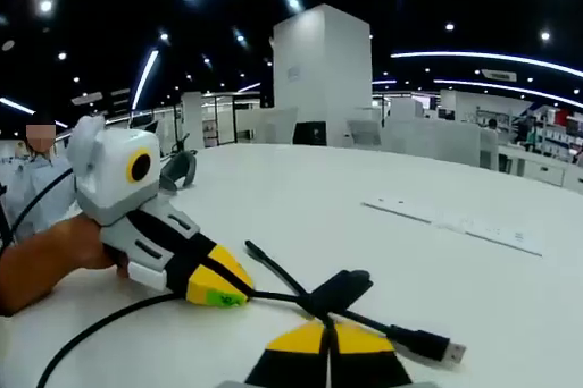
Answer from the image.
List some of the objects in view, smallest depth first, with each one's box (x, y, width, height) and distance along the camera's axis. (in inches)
1. white pillar: [274, 5, 99, 141]; 96.4 in
2. office chair: [347, 120, 35, 30]; 100.8 in
3. white pillar: [182, 92, 23, 58]; 203.9 in

